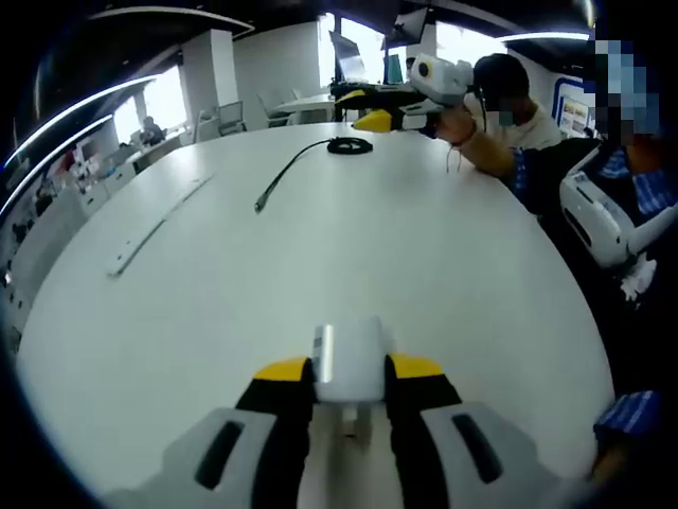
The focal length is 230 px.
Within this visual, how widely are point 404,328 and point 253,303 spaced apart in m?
0.114

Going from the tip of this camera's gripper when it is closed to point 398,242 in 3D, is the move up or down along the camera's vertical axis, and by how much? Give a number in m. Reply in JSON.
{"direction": "up", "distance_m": 0.061}

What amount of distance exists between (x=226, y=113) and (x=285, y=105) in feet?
5.339

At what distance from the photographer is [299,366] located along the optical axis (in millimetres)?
91

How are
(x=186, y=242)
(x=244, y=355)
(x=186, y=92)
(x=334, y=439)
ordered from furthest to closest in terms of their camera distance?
(x=186, y=92), (x=186, y=242), (x=244, y=355), (x=334, y=439)

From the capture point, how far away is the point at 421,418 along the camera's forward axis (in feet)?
0.171

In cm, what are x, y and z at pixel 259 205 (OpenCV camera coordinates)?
(-10.8, -6.1, 26.3)

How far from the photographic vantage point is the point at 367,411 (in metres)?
0.095

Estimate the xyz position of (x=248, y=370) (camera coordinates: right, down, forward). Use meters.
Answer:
(-0.063, 0.076, 0.121)

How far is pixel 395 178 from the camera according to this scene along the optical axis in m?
0.318

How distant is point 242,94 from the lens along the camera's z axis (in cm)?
364.4

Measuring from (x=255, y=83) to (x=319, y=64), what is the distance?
1432 mm

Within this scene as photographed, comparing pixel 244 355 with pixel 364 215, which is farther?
pixel 364 215

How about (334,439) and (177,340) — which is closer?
(334,439)

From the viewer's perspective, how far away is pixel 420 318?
0.148 metres

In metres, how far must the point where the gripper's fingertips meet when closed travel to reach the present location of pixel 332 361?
0.030

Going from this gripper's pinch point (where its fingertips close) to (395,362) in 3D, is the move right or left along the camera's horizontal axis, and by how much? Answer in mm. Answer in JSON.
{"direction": "right", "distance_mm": 25}

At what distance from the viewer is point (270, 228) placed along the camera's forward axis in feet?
0.765

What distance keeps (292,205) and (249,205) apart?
64mm

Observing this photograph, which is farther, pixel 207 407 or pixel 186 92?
pixel 186 92

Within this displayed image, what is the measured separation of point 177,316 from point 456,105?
42.7 centimetres

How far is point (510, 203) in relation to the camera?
274mm

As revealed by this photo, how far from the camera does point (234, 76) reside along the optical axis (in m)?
3.016

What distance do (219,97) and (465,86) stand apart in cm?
440.7

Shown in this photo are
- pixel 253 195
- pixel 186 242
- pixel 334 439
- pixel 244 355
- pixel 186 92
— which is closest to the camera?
pixel 334 439

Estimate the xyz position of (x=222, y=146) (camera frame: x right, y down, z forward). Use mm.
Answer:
(-397, -348, 590)

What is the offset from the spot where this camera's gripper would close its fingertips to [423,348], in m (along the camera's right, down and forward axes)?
(0.054, 0.011, 0.007)
